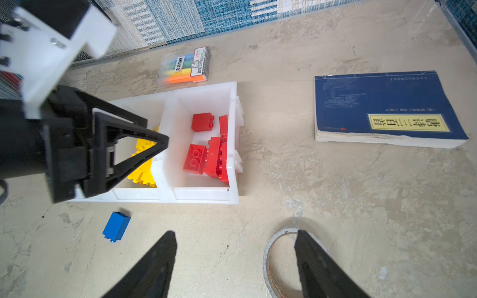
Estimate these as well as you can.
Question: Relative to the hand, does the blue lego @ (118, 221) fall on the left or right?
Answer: Easy: left.

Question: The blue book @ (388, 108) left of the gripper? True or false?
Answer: false

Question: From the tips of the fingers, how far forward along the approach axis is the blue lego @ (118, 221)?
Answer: About 16.0 centimetres.

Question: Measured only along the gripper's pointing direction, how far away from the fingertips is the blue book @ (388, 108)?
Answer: Approximately 20.4 centimetres.

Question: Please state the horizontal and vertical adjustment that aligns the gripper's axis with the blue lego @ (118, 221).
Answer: Go 21.4 centimetres to the left and 16.9 centimetres down.

